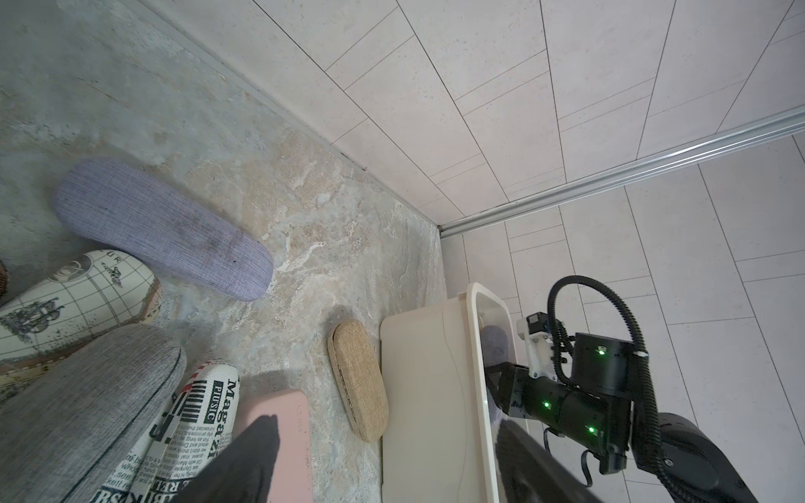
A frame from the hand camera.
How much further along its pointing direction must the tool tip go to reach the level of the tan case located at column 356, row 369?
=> About 204 millimeters.
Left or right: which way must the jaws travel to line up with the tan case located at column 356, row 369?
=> Left, judging by the image.
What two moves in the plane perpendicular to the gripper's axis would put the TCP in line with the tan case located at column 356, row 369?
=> It's 45 millimeters to the left and 189 millimeters down in the gripper's frame.
